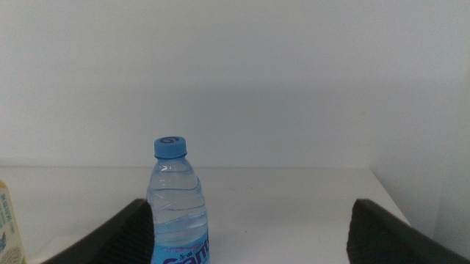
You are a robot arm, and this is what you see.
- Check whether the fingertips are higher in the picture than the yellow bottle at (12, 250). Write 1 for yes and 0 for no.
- 1
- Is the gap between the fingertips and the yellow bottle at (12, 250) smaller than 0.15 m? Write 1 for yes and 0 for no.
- 0
